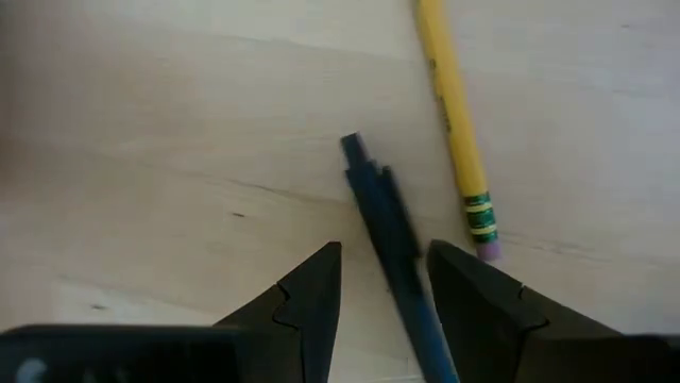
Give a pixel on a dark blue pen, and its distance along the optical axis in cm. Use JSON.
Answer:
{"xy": [379, 207], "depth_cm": 11.1}

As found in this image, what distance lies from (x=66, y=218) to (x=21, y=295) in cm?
3.7

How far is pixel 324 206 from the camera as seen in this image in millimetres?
116

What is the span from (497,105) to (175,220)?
11.4 cm

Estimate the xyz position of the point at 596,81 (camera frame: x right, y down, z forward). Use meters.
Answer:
(0.077, -0.034, 0.103)

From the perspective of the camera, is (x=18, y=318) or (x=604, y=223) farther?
(x=18, y=318)

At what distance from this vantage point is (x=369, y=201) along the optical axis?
0.111 metres

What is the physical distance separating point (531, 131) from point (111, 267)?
15.3 centimetres

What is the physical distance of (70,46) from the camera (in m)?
0.117

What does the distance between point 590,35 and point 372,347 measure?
0.121 m

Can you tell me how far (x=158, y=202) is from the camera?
0.121 metres

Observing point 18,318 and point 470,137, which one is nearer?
point 470,137

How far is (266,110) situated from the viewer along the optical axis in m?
0.113

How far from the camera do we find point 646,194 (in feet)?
0.346

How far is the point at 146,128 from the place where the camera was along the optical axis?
0.118 meters

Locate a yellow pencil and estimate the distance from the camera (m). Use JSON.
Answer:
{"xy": [452, 117], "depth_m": 0.106}

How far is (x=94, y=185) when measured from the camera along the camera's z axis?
12.3 centimetres

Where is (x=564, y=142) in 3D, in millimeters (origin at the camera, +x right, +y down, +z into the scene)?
(69, -17, 106)
